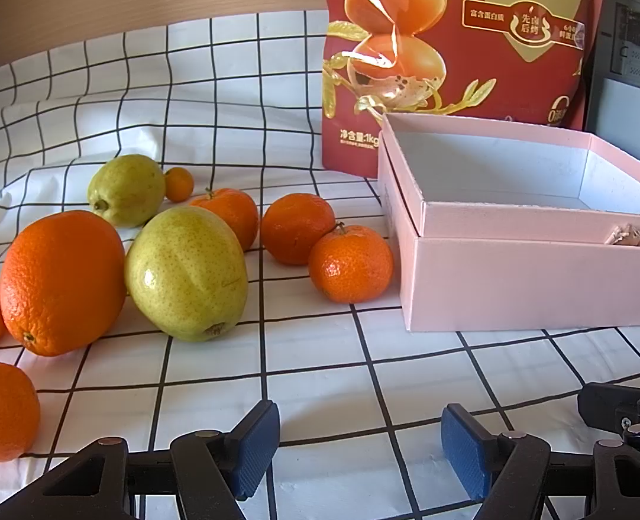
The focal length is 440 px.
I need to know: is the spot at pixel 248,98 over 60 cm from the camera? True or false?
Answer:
false
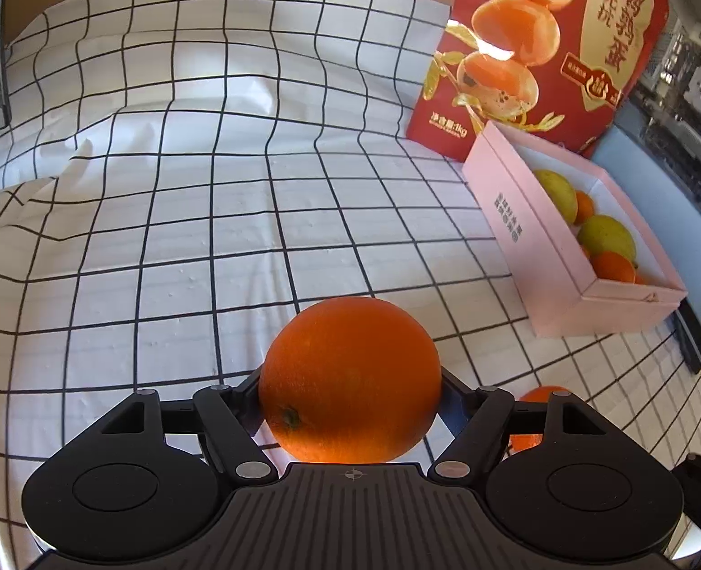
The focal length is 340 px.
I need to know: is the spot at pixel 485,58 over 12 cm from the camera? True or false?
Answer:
true
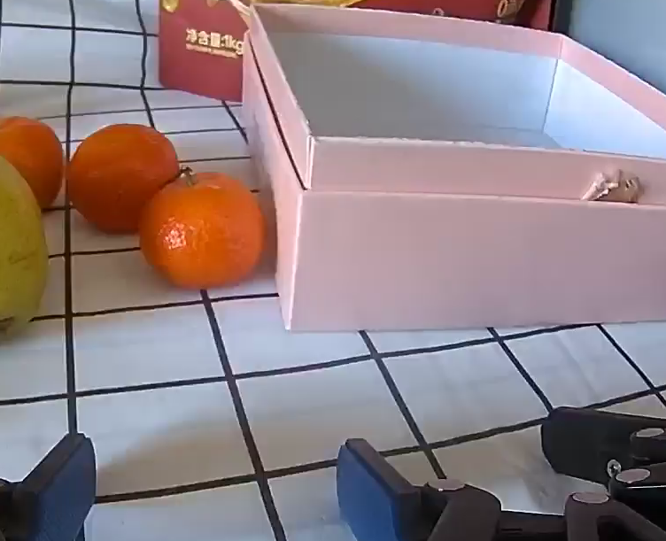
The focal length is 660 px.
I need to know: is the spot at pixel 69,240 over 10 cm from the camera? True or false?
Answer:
true
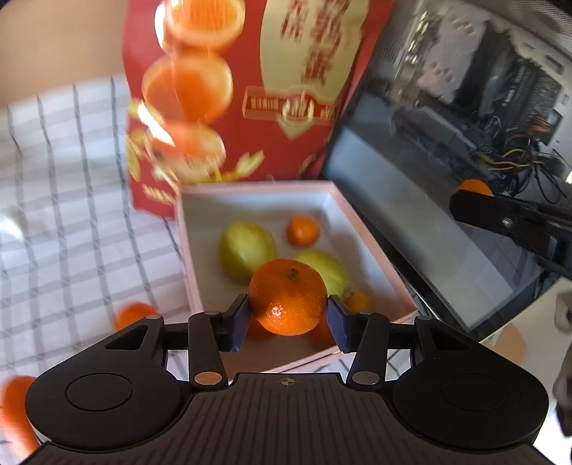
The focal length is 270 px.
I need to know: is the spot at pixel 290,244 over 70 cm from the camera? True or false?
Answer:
false
